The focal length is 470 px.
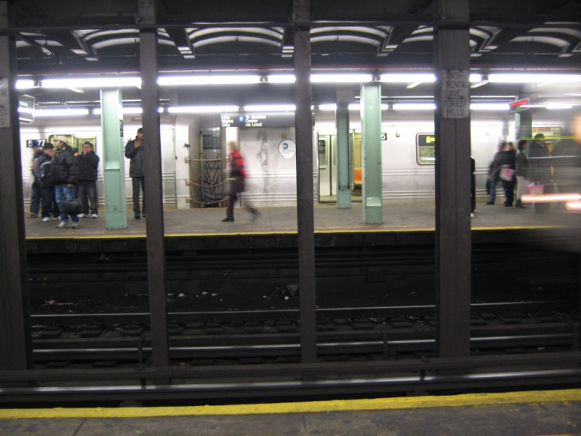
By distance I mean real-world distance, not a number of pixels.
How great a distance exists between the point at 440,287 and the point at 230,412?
1.76 meters

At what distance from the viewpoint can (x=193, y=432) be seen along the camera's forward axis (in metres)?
2.94

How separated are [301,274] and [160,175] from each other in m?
1.27

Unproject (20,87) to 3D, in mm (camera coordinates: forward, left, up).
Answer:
(9633, 5486, 2651)

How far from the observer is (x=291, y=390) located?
337 centimetres

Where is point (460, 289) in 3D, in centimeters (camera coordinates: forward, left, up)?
(357, -128, -54)

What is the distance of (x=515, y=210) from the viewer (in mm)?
11391

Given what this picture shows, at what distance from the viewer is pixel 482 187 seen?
14391 millimetres

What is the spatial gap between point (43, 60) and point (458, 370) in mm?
6614

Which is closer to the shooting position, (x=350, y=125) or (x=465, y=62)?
(x=465, y=62)

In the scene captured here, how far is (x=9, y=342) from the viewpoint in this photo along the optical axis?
3.48 meters

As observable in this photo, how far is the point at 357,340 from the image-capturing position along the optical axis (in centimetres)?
526

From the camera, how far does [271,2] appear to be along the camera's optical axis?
3.81m

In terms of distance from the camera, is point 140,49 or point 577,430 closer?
point 577,430

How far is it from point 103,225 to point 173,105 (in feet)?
13.1

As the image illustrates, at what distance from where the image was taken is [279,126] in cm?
1255

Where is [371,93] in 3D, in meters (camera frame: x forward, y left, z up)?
(9.86, -1.68, 2.58)

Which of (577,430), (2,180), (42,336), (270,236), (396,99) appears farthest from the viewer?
(396,99)

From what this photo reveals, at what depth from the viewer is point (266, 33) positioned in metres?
6.14

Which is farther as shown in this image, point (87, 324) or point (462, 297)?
point (87, 324)

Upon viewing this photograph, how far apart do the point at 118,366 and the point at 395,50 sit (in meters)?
5.04

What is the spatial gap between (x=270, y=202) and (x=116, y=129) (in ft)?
15.8

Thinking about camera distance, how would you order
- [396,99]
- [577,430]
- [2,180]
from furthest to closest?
[396,99] > [2,180] > [577,430]
